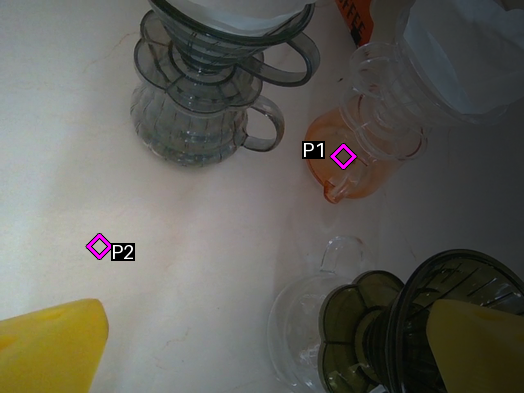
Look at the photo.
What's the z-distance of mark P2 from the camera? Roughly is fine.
approx. 263mm
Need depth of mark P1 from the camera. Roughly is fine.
approx. 321mm
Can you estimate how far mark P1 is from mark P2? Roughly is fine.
approx. 237mm
